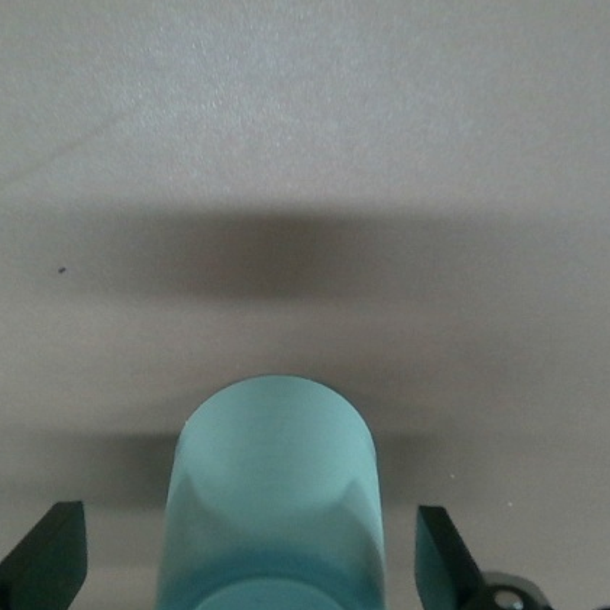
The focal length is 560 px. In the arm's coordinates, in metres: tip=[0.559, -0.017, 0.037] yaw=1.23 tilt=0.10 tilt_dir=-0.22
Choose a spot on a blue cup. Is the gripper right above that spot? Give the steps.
Blue cup: pixel (271, 577)
Spot straight below the gripper: (256, 519)
Error right in the image ≈ 0.005 m
Error up in the image ≈ 0.015 m (measured in the arm's xy plane; from this camera angle, the point appears below the landing spot)
Image right, in the arm's axes = (cos(yaw), sin(yaw)) = (cos(1.23), sin(1.23)) = (0.334, 0.942)
Image up, in the arm's axes = (-sin(yaw), cos(yaw)) = (-0.942, 0.334)
Move = error right × image right + error up × image up = 0.005 × (0.334, 0.942) + 0.015 × (-0.942, 0.334) = (-0.012, 0.010) m
Goal = tip + move = (0.559, -0.017) + (-0.012, 0.010) = (0.547, -0.007) m
Length of the move = √((-0.012)² + 0.010²) = 0.016 m
Lined up (within 0.02 m)? 0.016 < 0.02, so yes
